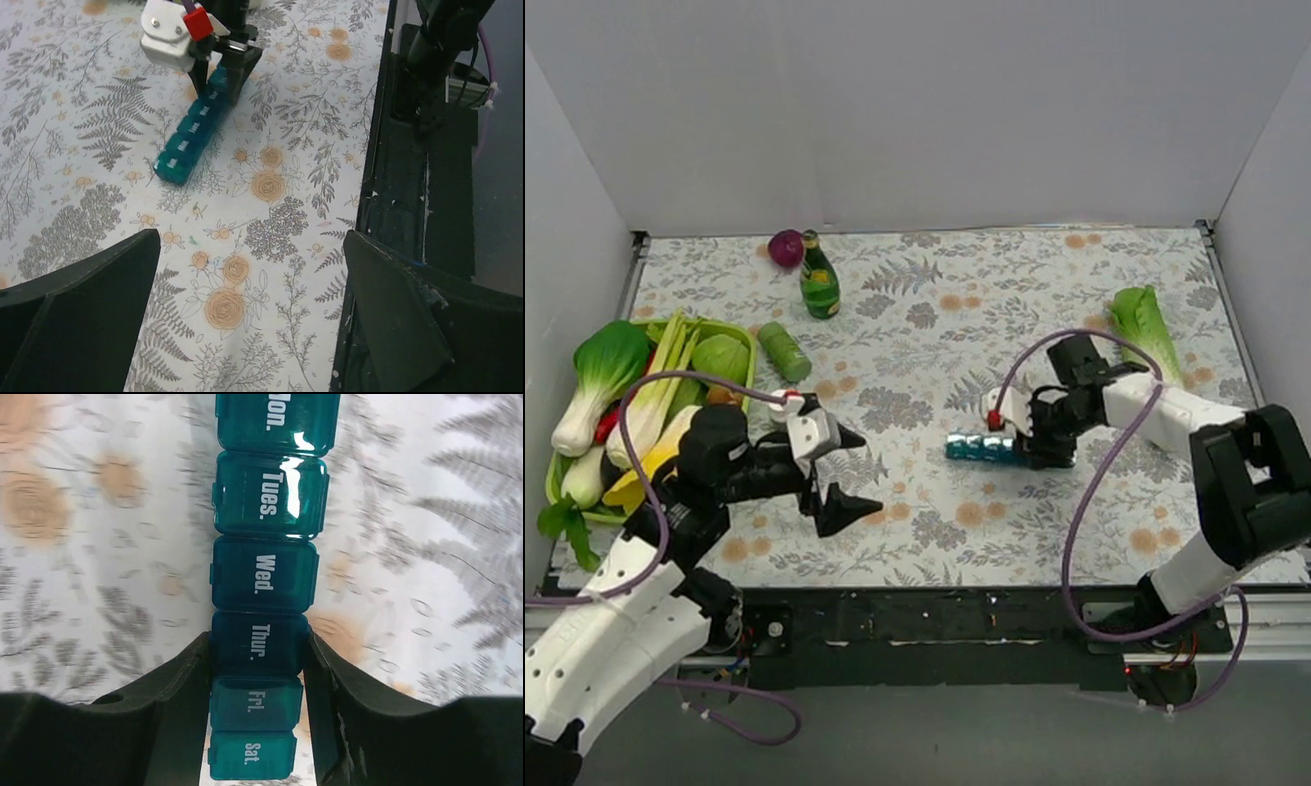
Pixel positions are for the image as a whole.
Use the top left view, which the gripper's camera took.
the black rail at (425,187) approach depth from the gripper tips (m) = 0.17
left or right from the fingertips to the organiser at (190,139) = left
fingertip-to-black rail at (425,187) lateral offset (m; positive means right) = 0.21
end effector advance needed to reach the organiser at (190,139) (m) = 0.21
